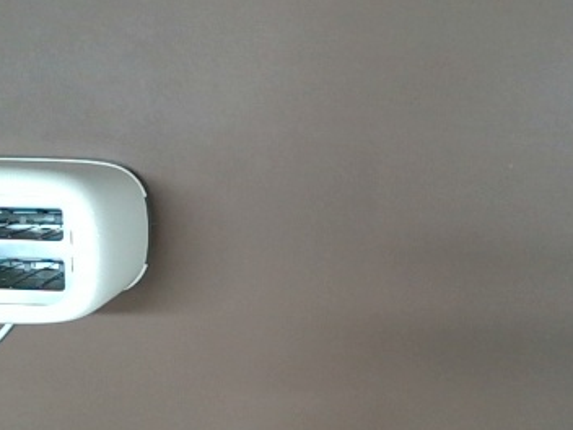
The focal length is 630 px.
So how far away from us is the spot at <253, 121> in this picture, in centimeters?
65.0
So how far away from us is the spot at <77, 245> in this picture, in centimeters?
51.1
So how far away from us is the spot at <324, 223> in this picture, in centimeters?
65.9
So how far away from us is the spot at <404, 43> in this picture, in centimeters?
64.1
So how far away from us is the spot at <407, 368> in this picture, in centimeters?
67.1
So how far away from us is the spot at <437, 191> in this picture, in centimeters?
65.4
